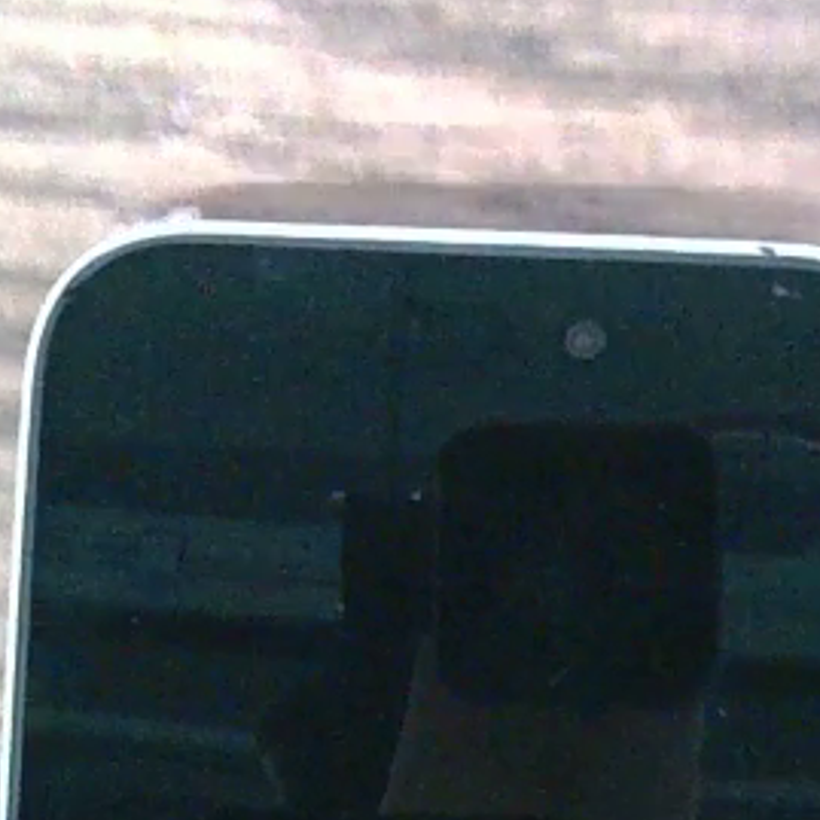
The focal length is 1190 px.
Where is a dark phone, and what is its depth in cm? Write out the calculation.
Location: (574, 525)
Endpoints: (437, 565), (717, 565)
Apparent size = 717 - 437 = 280 px
Real size ≈ 2.1 cm
Depth = focal length * real size / apparent size = 1190 * 2.1 / 280 = 8.9 cm
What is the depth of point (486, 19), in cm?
10.0
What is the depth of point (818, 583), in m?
0.090
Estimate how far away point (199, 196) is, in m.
0.099
